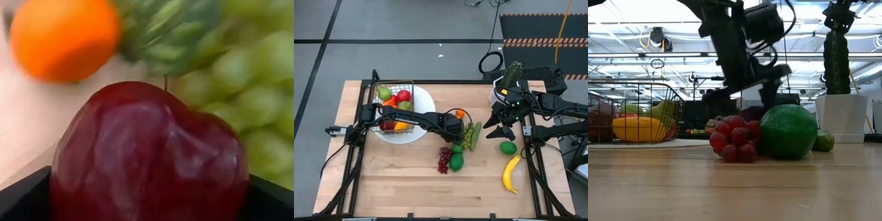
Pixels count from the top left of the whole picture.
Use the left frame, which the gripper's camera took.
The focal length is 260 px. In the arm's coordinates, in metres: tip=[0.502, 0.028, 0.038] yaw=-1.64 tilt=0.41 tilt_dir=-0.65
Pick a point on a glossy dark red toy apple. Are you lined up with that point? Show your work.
Glossy dark red toy apple: at (147, 180)
Spot straight below the gripper: (137, 179)
Offset right in the image ≈ -0.009 m (as if seen from straight overhead; perspective puts the point's pixel right of the landing spot)
Offset up in the image ≈ 0.006 m
Image right, in the arm's axes = (cos(yaw), sin(yaw)) = (cos(-1.64), sin(-1.64)) = (-0.069, -0.998)
Image up, in the arm's axes = (-sin(yaw), cos(yaw)) = (0.998, -0.069)
Move = offset right · image right + offset up · image up = -0.009 · (-0.069, -0.998) + 0.006 · (0.998, -0.069) = (0.007, 0.009) m
Goal = tip + move = (0.502, 0.028) + (0.007, 0.009) = (0.509, 0.037) m
Length of the move = √(0.007² + 0.009²) = 0.011 m
Lined up (within 0.02 m)? 0.011 < 0.02, so yes
